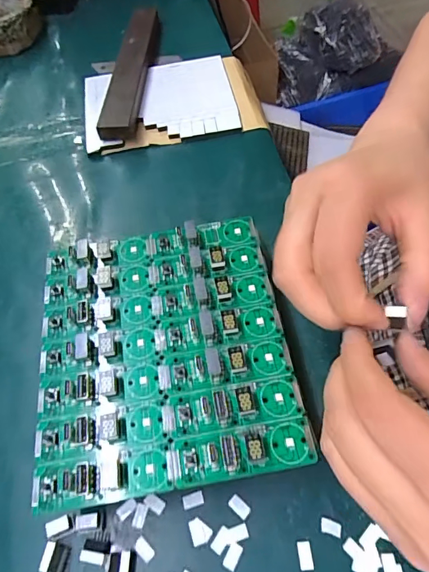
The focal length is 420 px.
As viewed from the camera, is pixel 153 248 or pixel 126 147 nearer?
pixel 153 248

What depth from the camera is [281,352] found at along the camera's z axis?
0.780 feet

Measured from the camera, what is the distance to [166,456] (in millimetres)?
216

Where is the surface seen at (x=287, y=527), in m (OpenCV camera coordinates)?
(0.038, 0.127, 0.235)

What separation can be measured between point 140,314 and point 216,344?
49 mm

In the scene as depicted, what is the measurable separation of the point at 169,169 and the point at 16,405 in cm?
21.7

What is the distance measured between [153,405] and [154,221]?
0.532ft

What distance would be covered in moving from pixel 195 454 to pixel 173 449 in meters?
0.011

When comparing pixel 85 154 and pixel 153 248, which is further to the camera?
pixel 85 154

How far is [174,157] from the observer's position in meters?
0.368

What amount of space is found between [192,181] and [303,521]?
25.2cm

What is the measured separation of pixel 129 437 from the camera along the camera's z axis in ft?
0.727

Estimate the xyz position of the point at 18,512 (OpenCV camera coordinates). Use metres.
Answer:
(-0.110, 0.126, 0.248)

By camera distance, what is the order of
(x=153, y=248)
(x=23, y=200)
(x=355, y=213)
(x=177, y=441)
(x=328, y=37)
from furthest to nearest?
(x=328, y=37) → (x=23, y=200) → (x=153, y=248) → (x=177, y=441) → (x=355, y=213)

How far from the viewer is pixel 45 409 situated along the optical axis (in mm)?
230

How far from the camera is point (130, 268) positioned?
268 millimetres

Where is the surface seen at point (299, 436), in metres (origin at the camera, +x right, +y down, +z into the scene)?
(0.042, 0.074, 0.218)

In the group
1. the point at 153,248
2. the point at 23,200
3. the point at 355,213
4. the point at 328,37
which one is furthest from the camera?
the point at 328,37

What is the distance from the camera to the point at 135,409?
22.8 centimetres

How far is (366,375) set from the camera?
0.526 ft

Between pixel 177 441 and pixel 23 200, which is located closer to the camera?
pixel 177 441

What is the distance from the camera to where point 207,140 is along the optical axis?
0.372 metres

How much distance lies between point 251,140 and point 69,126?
17.6 centimetres
